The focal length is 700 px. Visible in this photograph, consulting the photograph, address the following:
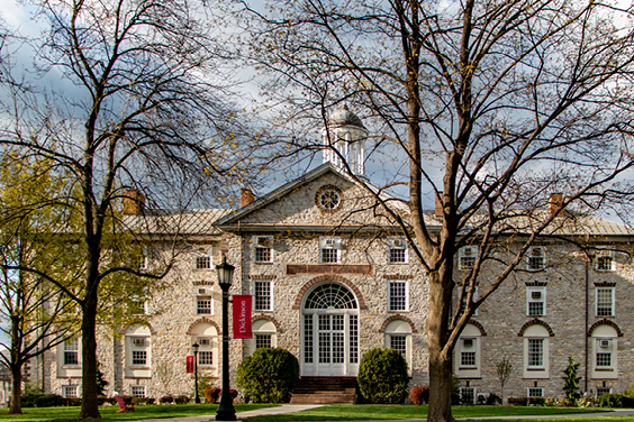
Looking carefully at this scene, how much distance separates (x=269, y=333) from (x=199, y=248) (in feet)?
17.3

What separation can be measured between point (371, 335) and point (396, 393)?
2.93 metres

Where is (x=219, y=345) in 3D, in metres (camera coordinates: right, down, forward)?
(-4.49, 6.21, 32.50)

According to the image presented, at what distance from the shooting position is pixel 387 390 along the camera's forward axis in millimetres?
30259

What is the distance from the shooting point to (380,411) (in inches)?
847

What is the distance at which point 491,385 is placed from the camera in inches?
1292

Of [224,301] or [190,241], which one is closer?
[224,301]

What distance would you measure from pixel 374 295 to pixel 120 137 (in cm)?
1822

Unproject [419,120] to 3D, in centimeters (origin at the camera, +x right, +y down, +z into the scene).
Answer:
(207, -182, 1401)

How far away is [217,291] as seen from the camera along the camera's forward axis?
1316 inches

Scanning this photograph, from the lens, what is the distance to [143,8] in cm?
1517

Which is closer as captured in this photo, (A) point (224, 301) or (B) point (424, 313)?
(A) point (224, 301)

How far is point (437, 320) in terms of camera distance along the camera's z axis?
603 inches

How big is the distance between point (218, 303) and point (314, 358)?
205 inches

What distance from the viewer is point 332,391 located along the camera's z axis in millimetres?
30362

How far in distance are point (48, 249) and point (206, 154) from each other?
987 centimetres

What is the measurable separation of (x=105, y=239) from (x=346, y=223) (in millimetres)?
12045

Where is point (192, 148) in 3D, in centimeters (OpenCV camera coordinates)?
(-265, -133, 1494)

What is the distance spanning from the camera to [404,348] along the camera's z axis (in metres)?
32.1

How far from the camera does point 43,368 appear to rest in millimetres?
31356
